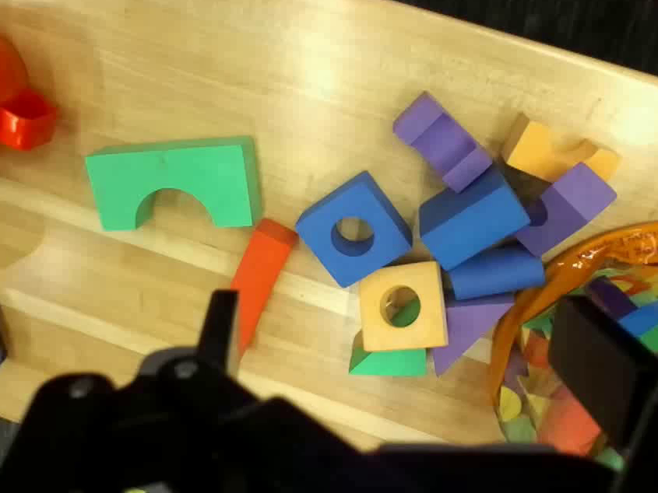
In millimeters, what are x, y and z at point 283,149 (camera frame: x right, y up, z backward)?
(-41, 88, -517)

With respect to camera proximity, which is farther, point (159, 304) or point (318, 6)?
point (159, 304)

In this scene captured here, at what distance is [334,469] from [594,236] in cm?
48.7

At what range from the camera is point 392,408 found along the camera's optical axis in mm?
609

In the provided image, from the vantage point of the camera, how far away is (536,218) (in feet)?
1.550

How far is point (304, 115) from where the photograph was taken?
50.3cm

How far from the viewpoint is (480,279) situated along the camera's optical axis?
50.0 cm

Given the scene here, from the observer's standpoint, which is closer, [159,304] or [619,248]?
[619,248]

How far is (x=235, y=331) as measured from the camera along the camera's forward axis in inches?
5.34

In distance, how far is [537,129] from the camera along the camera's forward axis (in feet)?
1.493

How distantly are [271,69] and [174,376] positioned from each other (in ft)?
1.384

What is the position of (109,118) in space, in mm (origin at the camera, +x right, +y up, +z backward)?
(-207, 121, -527)

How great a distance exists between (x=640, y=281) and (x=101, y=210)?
460 millimetres

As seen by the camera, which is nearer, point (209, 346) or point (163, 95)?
point (209, 346)

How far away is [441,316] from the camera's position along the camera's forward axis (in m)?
0.502

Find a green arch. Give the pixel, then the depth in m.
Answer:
[177, 176], 0.503 m

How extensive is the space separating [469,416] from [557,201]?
0.880 feet

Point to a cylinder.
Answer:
[497,272]

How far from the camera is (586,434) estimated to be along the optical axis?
1.398ft
